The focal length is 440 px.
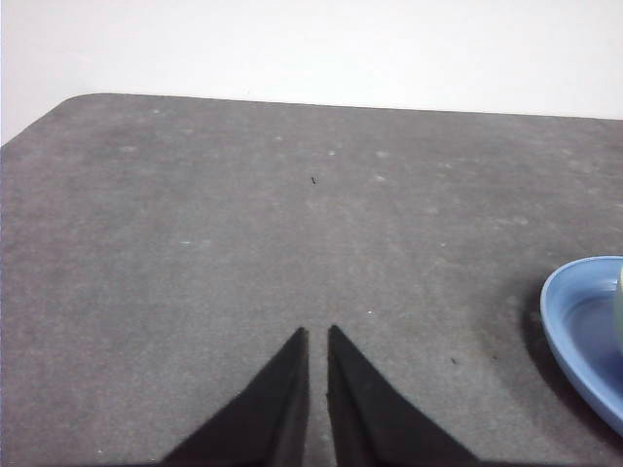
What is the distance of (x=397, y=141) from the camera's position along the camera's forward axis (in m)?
0.593

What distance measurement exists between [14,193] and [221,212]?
18.9 centimetres

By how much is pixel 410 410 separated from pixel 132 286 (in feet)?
0.896

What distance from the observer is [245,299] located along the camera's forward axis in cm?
30.9

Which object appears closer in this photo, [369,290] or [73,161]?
[369,290]

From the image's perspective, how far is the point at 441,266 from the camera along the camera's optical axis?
362mm

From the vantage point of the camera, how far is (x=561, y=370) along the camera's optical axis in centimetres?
27.9

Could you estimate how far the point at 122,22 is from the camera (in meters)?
0.610

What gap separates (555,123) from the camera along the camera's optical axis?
0.719m

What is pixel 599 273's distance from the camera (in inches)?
13.17

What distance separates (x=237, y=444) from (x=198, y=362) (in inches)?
7.96

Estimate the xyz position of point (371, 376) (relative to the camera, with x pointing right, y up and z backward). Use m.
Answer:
(0.011, -0.030, -0.092)

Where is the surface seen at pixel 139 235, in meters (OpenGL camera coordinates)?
(-0.146, -0.001, -0.362)

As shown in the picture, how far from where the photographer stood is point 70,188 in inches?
16.47

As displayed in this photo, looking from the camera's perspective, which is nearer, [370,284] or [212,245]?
[370,284]

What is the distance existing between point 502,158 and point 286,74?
1.089 ft

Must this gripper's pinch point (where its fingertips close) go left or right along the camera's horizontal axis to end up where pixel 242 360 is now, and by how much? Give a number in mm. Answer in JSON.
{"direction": "left", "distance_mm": 46}

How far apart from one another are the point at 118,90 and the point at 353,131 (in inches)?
14.03

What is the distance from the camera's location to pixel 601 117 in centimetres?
75.3

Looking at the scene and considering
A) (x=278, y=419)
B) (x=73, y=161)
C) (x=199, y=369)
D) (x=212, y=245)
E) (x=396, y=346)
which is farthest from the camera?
(x=73, y=161)

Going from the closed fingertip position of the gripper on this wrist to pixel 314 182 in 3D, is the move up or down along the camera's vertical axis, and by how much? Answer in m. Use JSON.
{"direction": "up", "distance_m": 0.085}

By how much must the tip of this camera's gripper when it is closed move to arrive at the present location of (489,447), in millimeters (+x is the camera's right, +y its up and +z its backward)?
(87, -81, -107)

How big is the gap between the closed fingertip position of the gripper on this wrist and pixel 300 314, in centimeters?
18.0

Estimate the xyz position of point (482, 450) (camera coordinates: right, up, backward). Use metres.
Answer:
(0.084, -0.112, -0.228)

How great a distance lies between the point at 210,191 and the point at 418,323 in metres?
0.241

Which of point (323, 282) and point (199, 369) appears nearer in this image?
point (199, 369)

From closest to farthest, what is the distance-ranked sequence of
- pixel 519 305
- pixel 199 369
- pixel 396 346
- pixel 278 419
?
pixel 278 419, pixel 199 369, pixel 396 346, pixel 519 305
